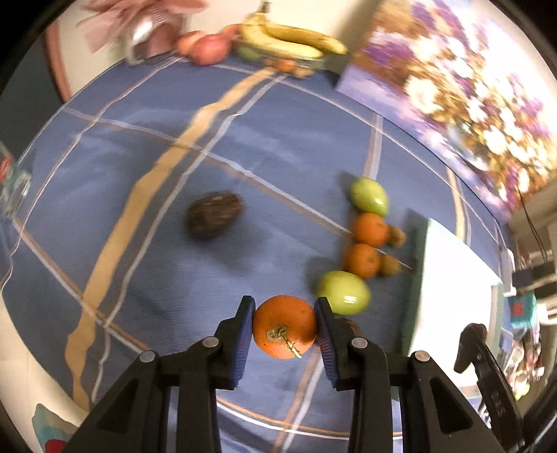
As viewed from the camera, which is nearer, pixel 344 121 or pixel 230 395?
pixel 230 395

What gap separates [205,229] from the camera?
17.4cm

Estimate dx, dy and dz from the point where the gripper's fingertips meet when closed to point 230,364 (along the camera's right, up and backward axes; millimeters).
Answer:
(-18, -8, 64)

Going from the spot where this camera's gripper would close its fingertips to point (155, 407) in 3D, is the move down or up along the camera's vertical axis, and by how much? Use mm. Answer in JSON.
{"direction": "down", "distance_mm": 17}

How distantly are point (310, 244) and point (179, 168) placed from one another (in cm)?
16.2

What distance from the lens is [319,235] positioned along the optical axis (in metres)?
0.216

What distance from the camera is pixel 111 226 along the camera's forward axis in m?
0.166

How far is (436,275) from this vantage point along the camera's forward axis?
232mm

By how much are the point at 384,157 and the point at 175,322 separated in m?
0.345

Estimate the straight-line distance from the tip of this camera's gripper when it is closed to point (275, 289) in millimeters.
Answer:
59

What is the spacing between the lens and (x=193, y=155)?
0.695 feet

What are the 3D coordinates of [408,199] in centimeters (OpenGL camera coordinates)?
(18.5, 6.6, -26.7)

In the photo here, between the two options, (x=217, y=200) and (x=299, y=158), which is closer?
(x=217, y=200)

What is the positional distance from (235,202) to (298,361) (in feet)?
0.508

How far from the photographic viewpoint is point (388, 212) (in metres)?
0.250

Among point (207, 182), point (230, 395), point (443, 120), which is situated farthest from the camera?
point (443, 120)

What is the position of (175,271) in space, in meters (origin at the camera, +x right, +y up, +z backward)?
(-0.094, -0.024, -0.172)

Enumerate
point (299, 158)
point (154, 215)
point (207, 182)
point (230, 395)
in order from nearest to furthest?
point (230, 395)
point (154, 215)
point (207, 182)
point (299, 158)

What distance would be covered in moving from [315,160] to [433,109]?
12.02 inches

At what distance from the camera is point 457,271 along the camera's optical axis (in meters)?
0.246

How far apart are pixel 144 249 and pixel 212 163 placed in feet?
0.378

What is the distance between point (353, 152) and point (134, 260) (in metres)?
0.297

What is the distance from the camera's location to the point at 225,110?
9.58 inches

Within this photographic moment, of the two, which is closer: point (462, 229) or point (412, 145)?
point (462, 229)

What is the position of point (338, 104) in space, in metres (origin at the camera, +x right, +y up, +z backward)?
(0.100, 0.249, -0.309)

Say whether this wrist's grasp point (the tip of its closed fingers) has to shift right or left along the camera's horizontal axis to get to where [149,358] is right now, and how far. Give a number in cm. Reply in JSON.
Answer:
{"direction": "left", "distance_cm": 4.9}

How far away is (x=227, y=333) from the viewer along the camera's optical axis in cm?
8.1
